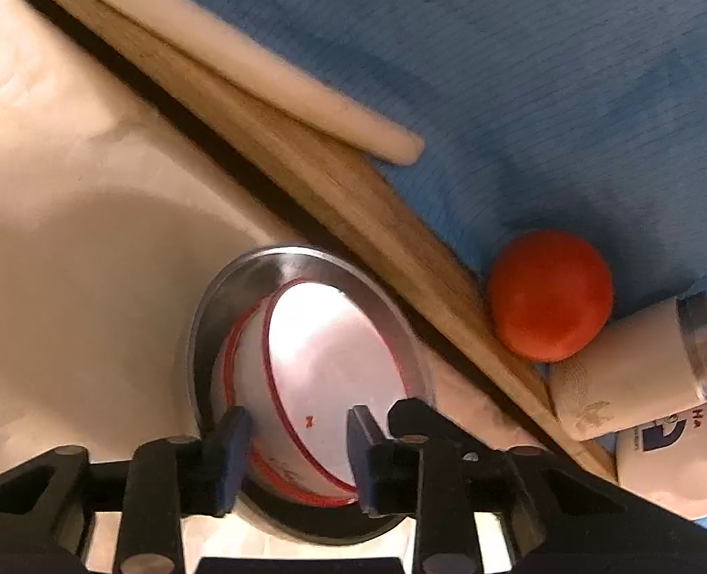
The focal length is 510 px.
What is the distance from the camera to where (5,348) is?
159 mm

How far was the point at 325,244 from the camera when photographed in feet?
0.87

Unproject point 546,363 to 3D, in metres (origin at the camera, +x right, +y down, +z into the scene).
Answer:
(0.118, 0.046, 0.297)

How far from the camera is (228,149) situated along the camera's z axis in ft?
0.80

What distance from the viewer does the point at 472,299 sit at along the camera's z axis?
0.890ft

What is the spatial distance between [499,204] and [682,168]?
0.345ft

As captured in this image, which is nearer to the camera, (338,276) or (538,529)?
(538,529)

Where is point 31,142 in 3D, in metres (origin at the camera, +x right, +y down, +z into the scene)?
(-0.146, -0.068, 0.197)

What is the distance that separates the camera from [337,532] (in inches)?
6.89

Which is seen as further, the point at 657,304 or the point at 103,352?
the point at 657,304

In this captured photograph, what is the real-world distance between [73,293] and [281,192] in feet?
0.37

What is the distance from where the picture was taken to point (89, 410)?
174mm

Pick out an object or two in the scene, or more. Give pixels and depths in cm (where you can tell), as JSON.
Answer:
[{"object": "white bowl", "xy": [329, 372]}, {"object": "steel bowl", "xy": [219, 297], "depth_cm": 18.3}]

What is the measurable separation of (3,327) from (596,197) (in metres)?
0.28

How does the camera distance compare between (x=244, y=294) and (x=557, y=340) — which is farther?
(x=557, y=340)

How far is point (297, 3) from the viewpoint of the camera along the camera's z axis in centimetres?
22.2

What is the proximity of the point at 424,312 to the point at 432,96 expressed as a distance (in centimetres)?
11.1

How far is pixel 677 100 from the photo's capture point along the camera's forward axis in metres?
0.20
